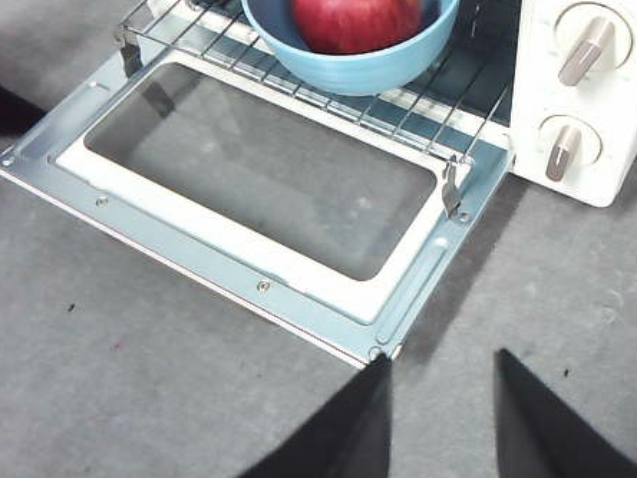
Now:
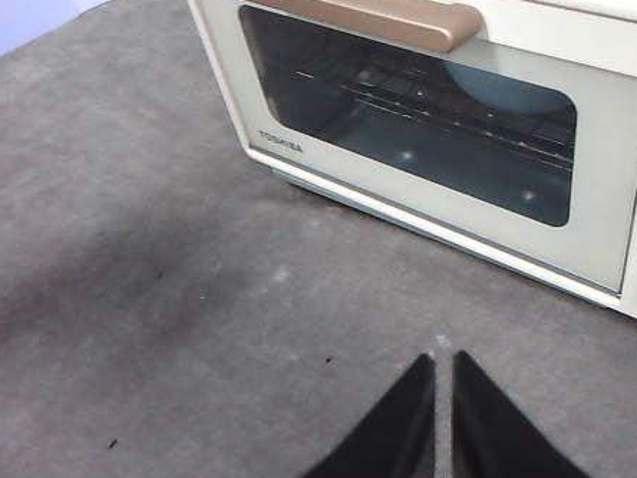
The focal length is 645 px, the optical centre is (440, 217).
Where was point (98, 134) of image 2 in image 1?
[2, 4]
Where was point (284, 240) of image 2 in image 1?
[209, 113]
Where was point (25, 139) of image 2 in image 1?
out of view
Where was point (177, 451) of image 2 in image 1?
[131, 310]
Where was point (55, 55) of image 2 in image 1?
out of view
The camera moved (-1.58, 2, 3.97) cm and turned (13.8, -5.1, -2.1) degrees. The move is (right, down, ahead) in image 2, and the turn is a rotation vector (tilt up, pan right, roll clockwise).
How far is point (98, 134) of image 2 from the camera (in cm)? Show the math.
Match in image 1: (2, 4)
Lens distortion: small
Without the rotation = (2, 4) rotated by (-13.8, 5.1, 2.1) degrees = (104, 160)
Disparity in y = 160 - 134 = 26 px
Pixels from centre = 160 - 217 = -57 px
Depth = (focal length × move down - pixels from centre × move ahead) / disparity = (645 × 2 - (-57) × 3.97) / 26 = (1290 - (-226.29)) / 26 = 1516.29 / 26 = 58.3 cm
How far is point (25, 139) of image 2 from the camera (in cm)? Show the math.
Match in image 1: out of view, so can't triangulate
Depth by eye ≈ 57.8 cm
